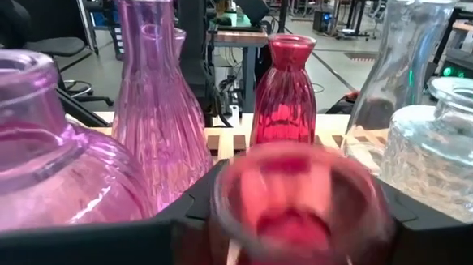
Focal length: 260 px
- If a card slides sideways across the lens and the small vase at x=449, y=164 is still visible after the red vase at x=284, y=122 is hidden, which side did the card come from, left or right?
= left
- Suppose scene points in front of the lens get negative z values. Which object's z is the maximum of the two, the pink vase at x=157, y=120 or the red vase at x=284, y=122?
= the pink vase
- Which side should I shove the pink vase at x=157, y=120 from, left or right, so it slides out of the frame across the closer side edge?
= right
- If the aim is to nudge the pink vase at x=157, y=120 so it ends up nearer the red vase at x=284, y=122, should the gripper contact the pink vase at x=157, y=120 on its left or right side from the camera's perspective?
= left
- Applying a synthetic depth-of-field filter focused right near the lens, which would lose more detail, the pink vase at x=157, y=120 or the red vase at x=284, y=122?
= the red vase
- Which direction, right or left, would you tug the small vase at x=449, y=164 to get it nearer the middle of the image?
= left
